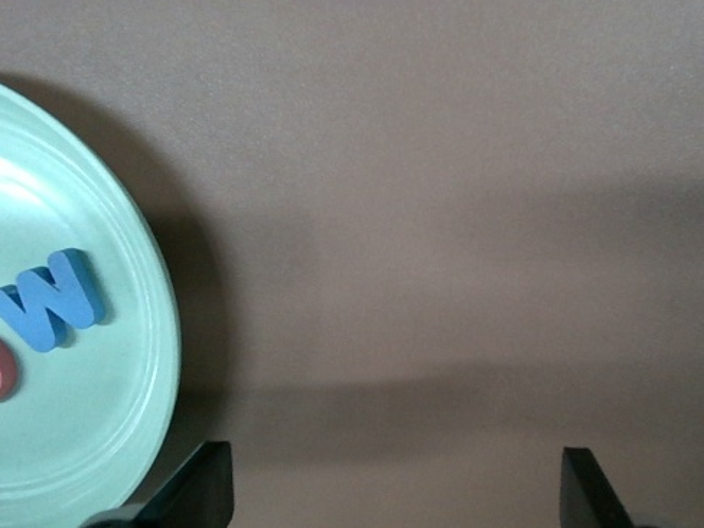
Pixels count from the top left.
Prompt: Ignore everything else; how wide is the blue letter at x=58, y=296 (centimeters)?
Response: Maybe 3.8 centimeters.

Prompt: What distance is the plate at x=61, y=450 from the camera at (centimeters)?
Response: It's 23.5 centimeters away.

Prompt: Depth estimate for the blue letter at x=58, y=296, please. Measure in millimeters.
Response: 216 millimeters, roughly.

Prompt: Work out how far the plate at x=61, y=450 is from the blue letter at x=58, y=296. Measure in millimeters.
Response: Roughly 70 millimeters in a straight line.

